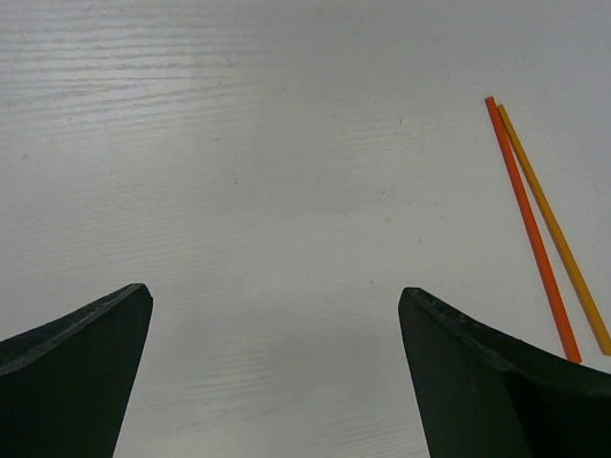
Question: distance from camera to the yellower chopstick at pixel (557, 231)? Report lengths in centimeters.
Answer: approximately 29.6 cm

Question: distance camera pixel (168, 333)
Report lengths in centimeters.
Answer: approximately 25.6 cm

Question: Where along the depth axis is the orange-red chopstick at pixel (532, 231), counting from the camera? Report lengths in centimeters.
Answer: approximately 29.3 cm

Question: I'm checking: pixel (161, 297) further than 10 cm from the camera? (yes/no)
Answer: yes

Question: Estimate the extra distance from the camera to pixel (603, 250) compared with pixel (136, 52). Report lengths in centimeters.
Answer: approximately 6.4 cm

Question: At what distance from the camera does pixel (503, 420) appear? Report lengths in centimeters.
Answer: approximately 8.0 cm

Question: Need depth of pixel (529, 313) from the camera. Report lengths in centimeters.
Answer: approximately 29.9 cm

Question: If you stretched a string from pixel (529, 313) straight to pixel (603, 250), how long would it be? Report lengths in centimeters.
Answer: approximately 6.7 cm

